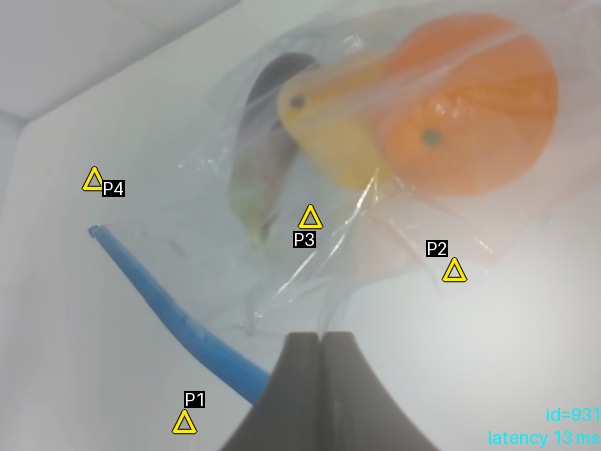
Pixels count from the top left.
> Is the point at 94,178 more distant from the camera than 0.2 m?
yes
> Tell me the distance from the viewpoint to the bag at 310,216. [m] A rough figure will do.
0.36
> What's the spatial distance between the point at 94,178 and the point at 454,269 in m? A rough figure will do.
0.43
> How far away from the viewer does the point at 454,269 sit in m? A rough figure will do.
0.29
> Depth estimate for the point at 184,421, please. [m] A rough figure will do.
0.42
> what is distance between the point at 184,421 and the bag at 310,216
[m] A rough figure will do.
0.18
